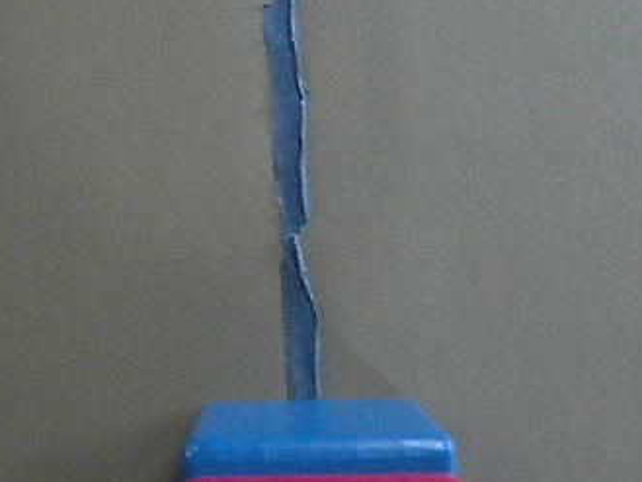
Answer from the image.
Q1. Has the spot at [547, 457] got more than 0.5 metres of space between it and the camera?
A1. Nope.

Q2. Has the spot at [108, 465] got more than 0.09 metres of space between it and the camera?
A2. Yep.

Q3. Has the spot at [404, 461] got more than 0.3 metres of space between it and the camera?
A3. Nope.

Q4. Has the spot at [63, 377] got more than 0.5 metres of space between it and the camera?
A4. Nope.

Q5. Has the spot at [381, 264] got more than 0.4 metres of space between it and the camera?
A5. Nope.

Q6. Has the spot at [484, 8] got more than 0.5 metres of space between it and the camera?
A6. Nope.

